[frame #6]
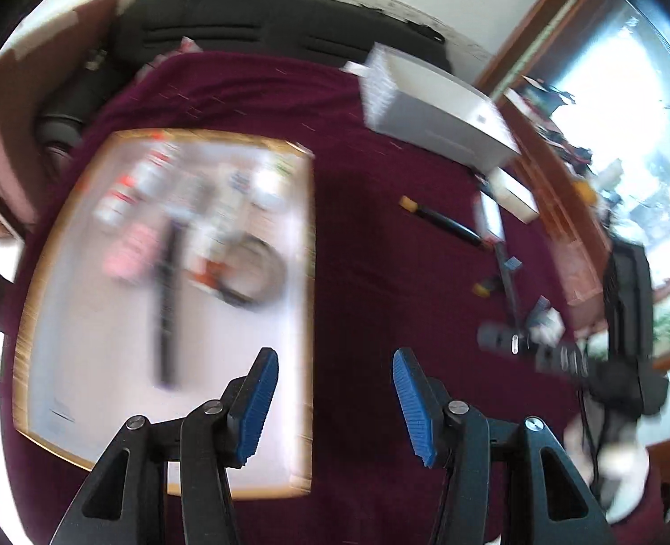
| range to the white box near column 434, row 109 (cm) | 35.0 |
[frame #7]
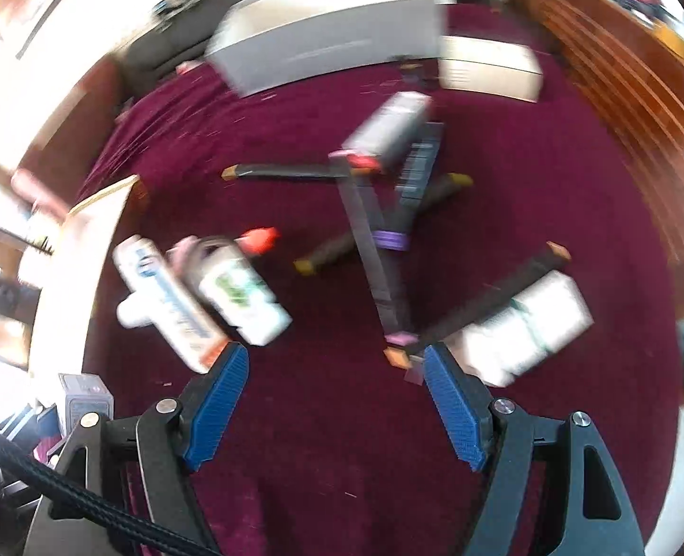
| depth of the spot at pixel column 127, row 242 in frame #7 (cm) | 20.0 |
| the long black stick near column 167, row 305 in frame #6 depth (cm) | 18.5 |
